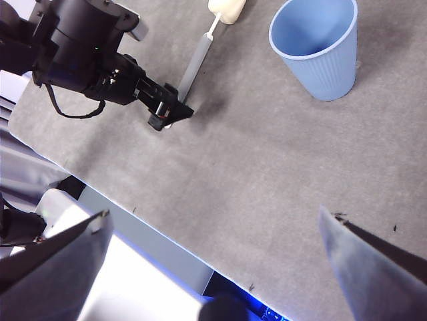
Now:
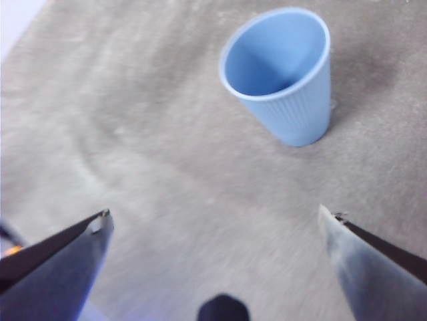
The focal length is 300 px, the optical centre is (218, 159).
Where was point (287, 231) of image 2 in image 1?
[321, 166]
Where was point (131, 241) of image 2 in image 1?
[193, 184]
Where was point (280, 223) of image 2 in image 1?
[315, 161]
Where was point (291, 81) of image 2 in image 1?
[324, 44]
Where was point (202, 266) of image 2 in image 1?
[253, 197]
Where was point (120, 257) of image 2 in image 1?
[184, 196]
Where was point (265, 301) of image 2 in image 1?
[305, 217]
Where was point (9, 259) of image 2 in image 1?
on the gripper
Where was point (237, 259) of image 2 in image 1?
[281, 189]
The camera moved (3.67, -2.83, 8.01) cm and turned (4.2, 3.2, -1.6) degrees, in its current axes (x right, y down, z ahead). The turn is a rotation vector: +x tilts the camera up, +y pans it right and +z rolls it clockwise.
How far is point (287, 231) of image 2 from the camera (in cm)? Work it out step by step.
Match in image 1: (321, 166)
Lens distortion: small
Without the rotation = (321, 166) rotated by (-4.2, -3.2, 1.6) degrees = (302, 190)
Disparity in y = 190 − 231 = -41 px
Pixels from centre = 190 − 159 = 31 px
Depth = (focal length × move down − pixels from centre × move ahead) / disparity = (300 × (-2.83) − 31 × 8.01) / (-41) = (-849 − 248.31) / (-41) = -1097.31 / (-41) = 26.8 cm
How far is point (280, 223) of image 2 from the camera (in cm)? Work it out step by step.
Match in image 1: (315, 161)
Lens distortion: small
Without the rotation = (315, 161) rotated by (-4.2, -3.2, 1.6) degrees = (297, 185)
Disparity in y = 185 − 223 = -38 px
Pixels from centre = 185 − 159 = 26 px
Depth = (focal length × move down − pixels from centre × move ahead) / disparity = (300 × (-2.83) − 26 × 8.01) / (-38) = (-849 − 208.26) / (-38) = -1057.26 / (-38) = 27.8 cm
